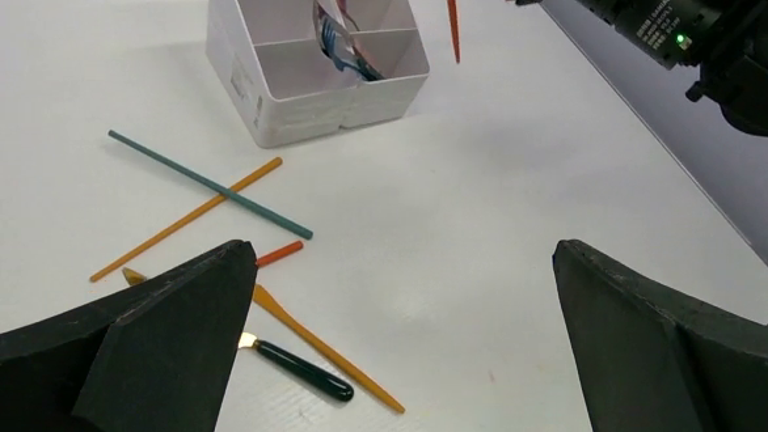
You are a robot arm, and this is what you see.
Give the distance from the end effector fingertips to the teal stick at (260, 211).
12.9 in
